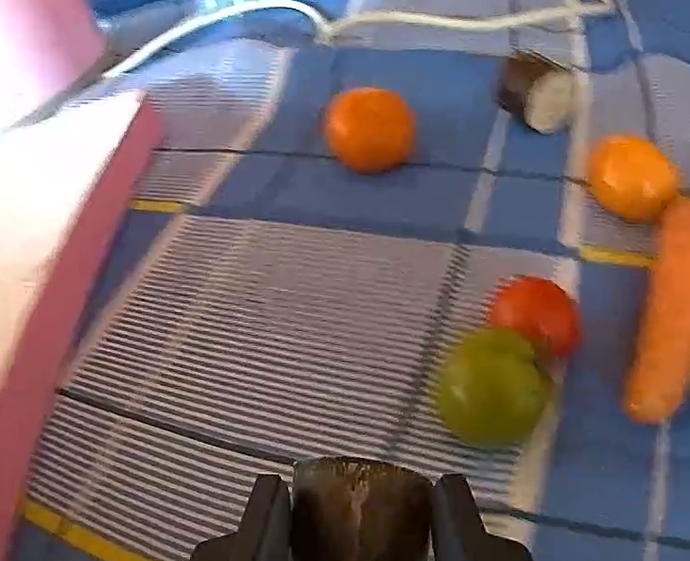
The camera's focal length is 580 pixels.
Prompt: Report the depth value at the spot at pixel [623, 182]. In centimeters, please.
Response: 20.6

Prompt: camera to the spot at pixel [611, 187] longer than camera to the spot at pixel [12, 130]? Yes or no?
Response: No

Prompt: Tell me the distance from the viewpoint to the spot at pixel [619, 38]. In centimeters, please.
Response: 30.5

